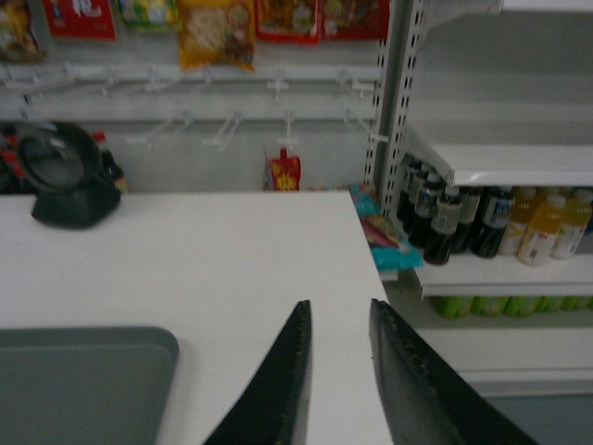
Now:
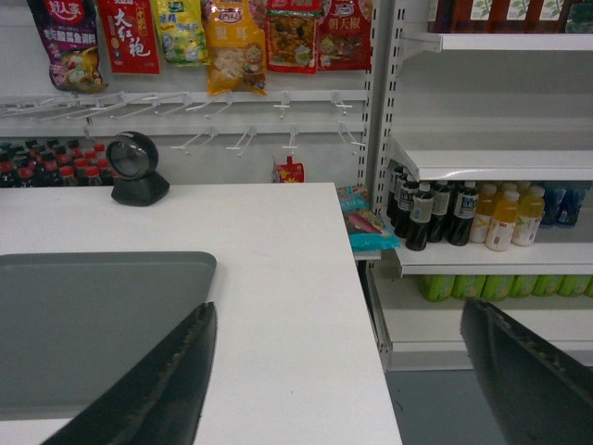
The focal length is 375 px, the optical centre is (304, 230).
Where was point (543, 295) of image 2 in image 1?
[573, 309]
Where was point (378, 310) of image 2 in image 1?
hidden
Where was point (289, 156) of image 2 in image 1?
[283, 148]
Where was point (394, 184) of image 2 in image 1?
[408, 183]
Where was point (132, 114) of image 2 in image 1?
[84, 93]
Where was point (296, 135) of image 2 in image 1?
[293, 123]
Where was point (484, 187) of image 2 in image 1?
[521, 190]
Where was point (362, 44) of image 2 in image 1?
[379, 6]
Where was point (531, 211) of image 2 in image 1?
[575, 219]
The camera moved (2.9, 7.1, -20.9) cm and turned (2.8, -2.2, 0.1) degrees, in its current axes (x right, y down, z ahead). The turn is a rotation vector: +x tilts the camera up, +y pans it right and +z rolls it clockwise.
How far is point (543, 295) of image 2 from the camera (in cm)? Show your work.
In image 1: (573, 309)
Lens distortion: small
Without the rotation = (573, 309) rotated by (-2.8, 2.2, -0.1) degrees = (599, 330)
Shift in x = 599 − 543 = 56 px
Pixels from centre = 599 − 304 = 295 px
Depth = (focal length × move right − pixels from centre × move ahead) / shift = (375 × 2.9 − 295 × (-20.9)) / 56 = (1087.5 − (-6165.5)) / 56 = 7253 / 56 = 129.5 cm
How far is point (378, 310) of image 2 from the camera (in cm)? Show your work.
In image 1: hidden, so can't triangulate
Depth by eye ≈ 127.5 cm
